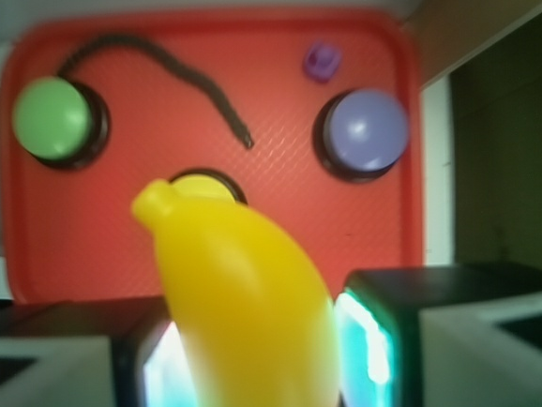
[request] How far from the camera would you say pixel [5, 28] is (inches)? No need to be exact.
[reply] ~11 inches.
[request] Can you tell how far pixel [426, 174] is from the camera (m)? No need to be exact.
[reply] ~0.31 meters.
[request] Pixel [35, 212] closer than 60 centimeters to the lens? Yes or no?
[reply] Yes.
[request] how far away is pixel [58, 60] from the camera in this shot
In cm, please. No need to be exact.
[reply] ~28 centimeters.
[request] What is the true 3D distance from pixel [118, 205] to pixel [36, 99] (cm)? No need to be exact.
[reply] ~11 centimeters.
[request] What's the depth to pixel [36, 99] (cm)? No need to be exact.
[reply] ~25 centimeters.
